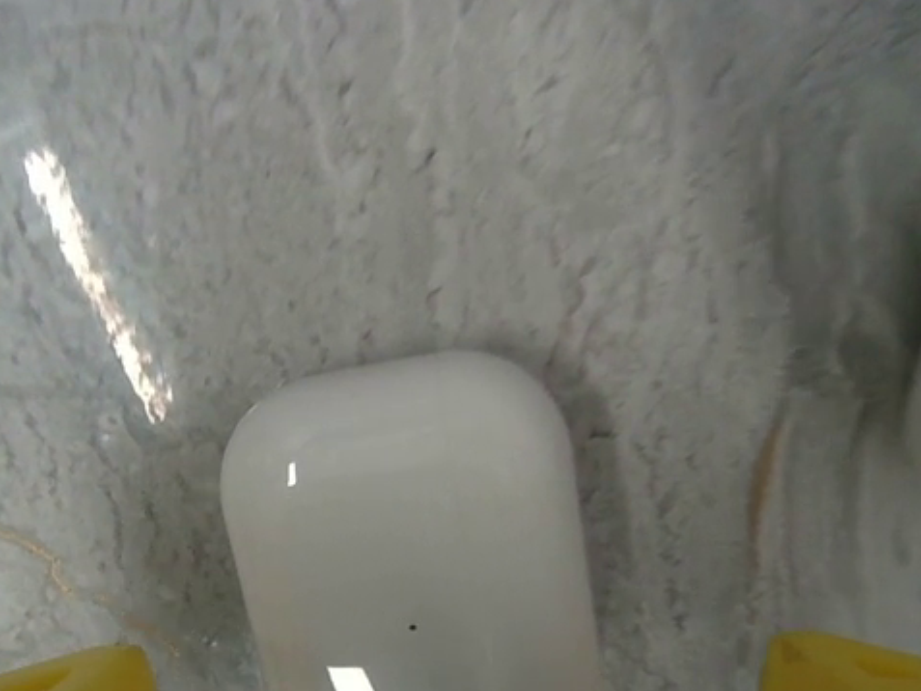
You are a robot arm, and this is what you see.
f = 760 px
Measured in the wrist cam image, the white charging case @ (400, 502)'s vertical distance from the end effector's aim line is 2.0 centimetres up.
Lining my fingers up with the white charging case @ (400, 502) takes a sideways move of 0.7 centimetres to the left.
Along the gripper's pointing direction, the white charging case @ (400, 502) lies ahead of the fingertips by 0.7 centimetres.
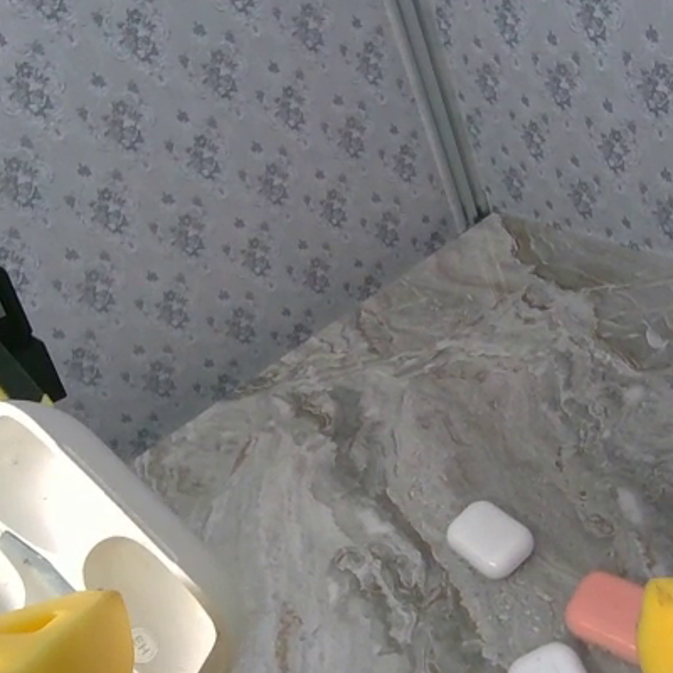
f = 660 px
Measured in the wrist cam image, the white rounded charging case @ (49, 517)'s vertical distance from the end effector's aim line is 0.4 centimetres up.
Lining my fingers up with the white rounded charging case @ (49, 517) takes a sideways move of 5.4 centimetres to the left.
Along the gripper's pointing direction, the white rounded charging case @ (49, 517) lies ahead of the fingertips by 1.7 centimetres.
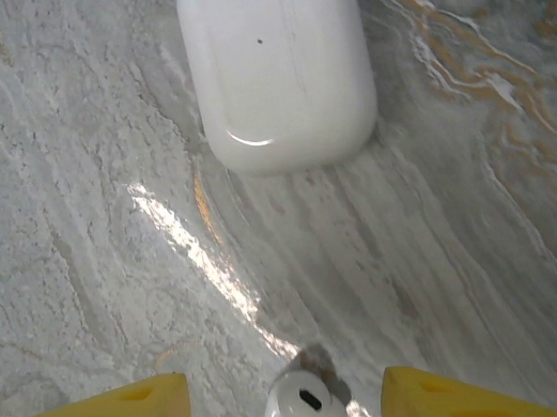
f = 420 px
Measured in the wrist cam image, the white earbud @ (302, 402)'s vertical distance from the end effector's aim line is 2.2 centimetres down.
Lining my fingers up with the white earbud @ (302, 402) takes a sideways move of 0.5 centimetres to the right.
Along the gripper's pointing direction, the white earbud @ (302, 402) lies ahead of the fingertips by 1.6 centimetres.
